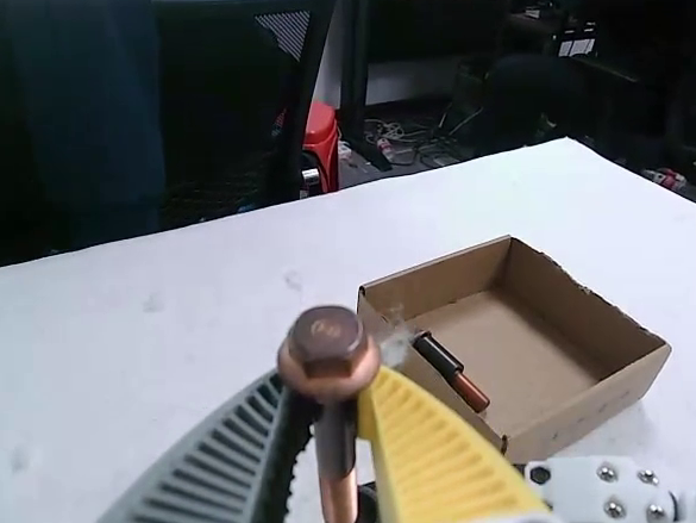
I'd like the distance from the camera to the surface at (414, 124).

255.7 centimetres

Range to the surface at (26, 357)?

44.2 centimetres

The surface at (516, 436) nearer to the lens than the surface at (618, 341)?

yes

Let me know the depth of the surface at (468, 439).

9.7 centimetres

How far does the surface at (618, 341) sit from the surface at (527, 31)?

184.6 centimetres

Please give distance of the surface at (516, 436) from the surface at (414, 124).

235.1 centimetres

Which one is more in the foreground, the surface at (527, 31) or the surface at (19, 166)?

the surface at (19, 166)

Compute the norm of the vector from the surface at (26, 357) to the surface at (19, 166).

30.7 centimetres

